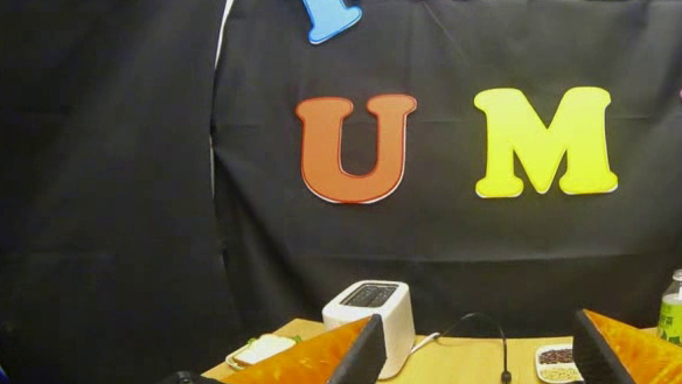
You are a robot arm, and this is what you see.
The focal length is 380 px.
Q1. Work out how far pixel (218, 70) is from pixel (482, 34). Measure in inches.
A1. ~29.4 inches

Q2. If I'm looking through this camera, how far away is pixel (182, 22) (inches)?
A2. ~34.7 inches

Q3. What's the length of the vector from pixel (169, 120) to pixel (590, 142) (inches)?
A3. ~40.4 inches

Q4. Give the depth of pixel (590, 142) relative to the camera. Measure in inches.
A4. ~26.8 inches

